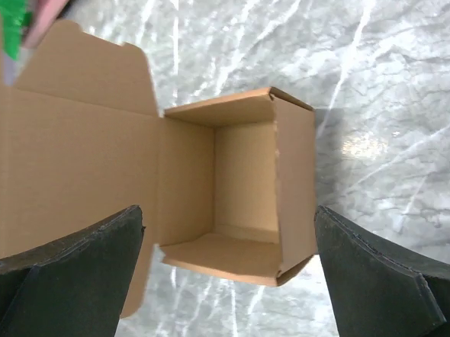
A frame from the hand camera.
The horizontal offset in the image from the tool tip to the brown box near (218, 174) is 1.4 cm to the left.
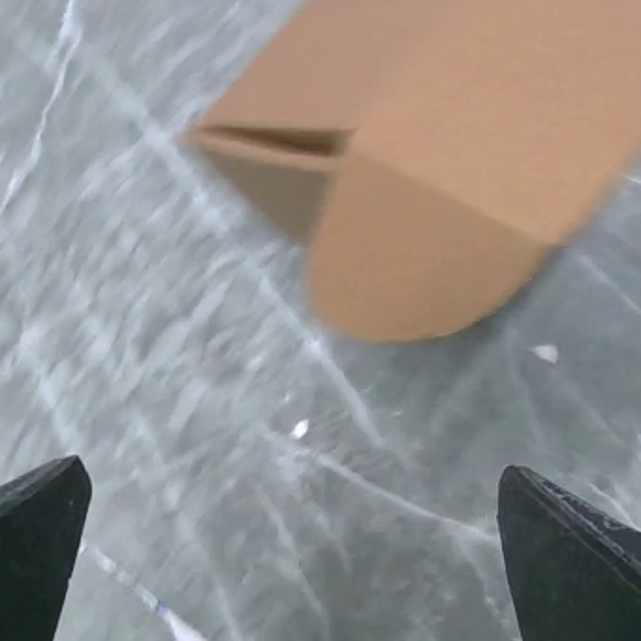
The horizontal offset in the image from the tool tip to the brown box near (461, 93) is 3.7 cm to the right.
